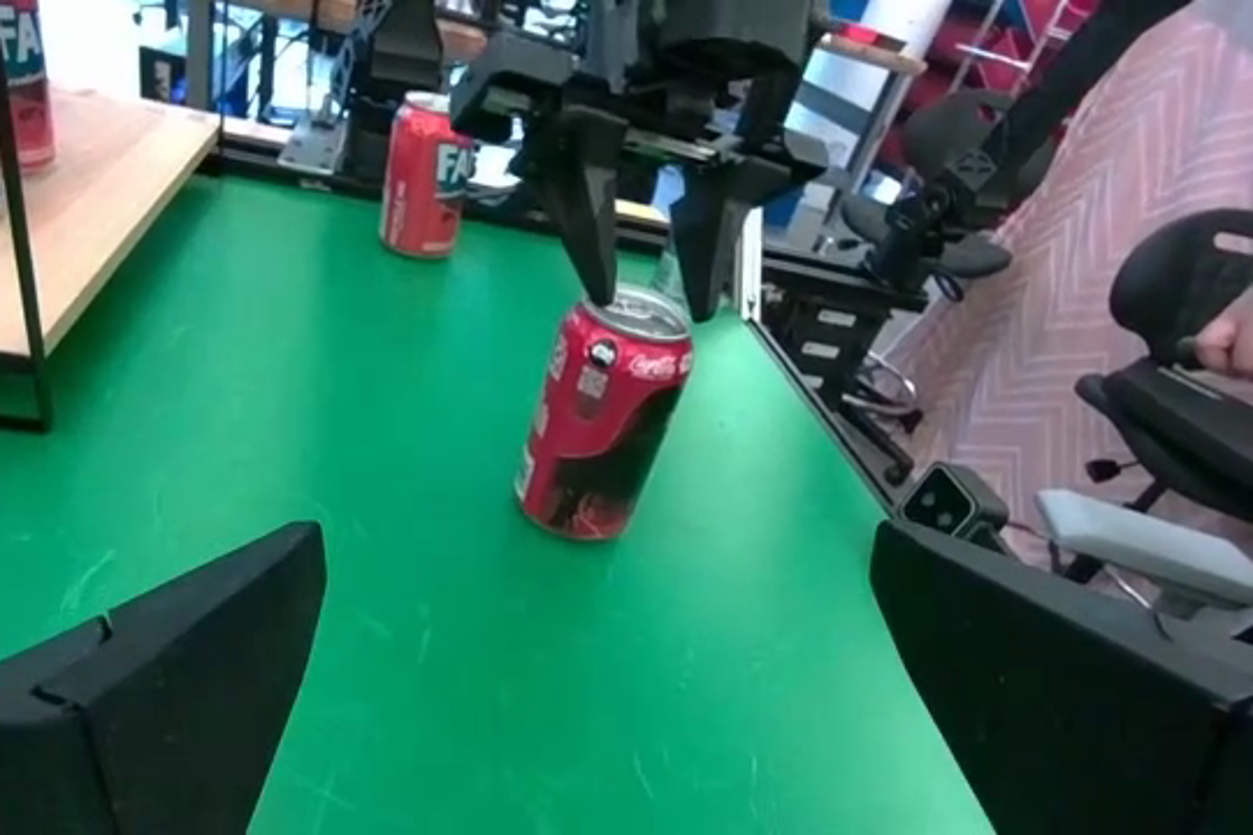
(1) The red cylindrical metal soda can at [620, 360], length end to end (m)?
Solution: 0.131
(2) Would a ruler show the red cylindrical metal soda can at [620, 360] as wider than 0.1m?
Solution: No.
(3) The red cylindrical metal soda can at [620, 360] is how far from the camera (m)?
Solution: 0.337
